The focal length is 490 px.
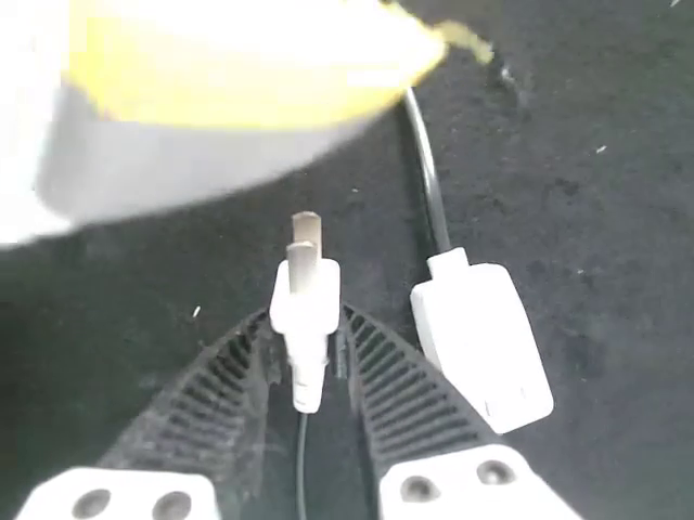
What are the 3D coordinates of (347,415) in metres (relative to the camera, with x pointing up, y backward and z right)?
(-0.051, -0.155, 0.002)

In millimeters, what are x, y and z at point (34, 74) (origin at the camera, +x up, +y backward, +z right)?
(51, -142, -88)

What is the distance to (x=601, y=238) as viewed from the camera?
0.173 meters

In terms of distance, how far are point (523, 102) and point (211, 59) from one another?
4.08 inches

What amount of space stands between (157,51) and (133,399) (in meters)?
0.103

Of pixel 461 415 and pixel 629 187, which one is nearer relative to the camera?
pixel 461 415

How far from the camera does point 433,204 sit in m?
0.161

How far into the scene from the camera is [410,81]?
16.3 cm

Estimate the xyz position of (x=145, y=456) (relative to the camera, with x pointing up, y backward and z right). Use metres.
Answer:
(-0.032, -0.078, -0.031)

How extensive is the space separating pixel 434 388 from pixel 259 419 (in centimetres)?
3.5

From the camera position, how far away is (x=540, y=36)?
0.561 ft

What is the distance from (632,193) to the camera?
0.175 meters

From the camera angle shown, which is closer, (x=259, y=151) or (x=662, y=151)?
(x=259, y=151)

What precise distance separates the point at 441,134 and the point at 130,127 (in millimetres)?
97

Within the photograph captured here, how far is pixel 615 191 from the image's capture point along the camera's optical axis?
17.4 cm

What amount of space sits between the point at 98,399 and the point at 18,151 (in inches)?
2.93

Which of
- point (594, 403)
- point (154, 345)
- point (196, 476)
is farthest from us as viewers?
point (594, 403)

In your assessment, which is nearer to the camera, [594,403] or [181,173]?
[181,173]

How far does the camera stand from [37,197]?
0.141 metres

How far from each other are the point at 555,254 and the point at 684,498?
0.333 ft

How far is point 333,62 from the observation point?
0.519 feet

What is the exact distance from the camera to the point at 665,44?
0.180m

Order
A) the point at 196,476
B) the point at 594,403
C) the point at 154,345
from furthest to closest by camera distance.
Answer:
the point at 594,403 > the point at 154,345 > the point at 196,476
